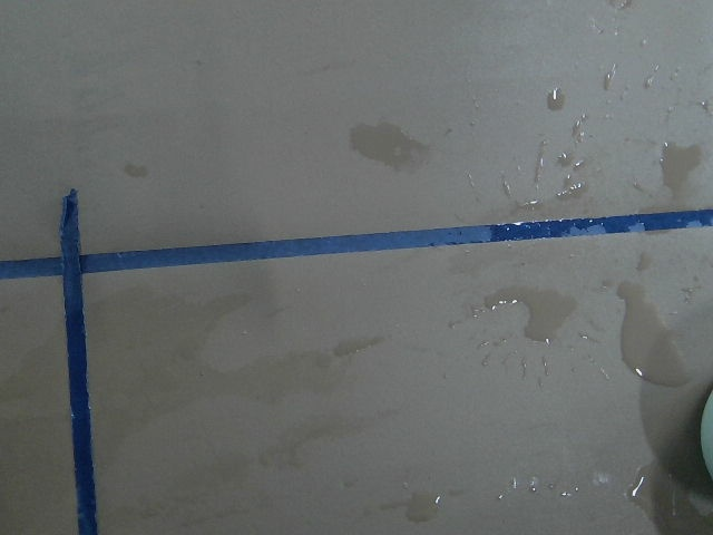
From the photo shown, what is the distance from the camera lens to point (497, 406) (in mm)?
297

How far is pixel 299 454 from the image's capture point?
0.943 ft

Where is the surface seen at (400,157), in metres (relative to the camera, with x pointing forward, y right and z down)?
(0.298, 0.025, -0.065)

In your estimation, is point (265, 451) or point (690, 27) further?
point (690, 27)

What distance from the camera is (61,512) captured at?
10.91 inches

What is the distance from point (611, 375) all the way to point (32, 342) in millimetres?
325

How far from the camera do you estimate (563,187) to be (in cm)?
30.5

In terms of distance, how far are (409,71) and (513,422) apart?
21.1 centimetres

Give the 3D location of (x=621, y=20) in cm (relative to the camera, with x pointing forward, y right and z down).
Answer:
(31.1, 15.9, -15.1)

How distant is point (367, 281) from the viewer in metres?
0.294

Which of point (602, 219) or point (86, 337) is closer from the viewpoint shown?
point (86, 337)

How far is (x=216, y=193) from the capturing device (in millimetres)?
290

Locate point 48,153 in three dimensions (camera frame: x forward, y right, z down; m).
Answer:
(0.284, -0.169, -0.064)

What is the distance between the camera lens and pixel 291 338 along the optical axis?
290mm

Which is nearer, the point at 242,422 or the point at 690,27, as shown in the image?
the point at 242,422

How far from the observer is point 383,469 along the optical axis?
0.954 feet

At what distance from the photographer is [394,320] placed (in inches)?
11.59

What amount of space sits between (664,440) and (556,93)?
0.214 m

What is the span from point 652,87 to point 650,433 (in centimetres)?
20.6

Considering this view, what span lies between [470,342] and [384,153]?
4.70 inches

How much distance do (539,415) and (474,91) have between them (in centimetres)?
19.1
